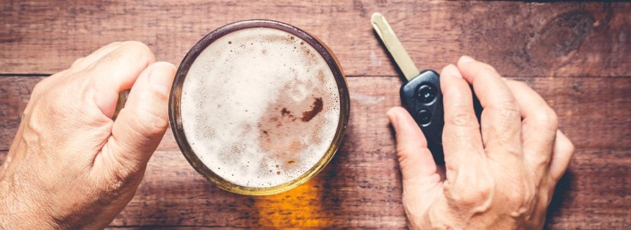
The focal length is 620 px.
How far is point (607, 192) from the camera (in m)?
0.388
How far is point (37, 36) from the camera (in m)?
0.379
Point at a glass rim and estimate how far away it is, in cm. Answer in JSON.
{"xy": [179, 95], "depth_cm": 31.0}
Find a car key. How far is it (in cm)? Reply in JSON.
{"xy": [419, 90], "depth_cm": 36.3}
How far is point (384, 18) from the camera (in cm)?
37.0
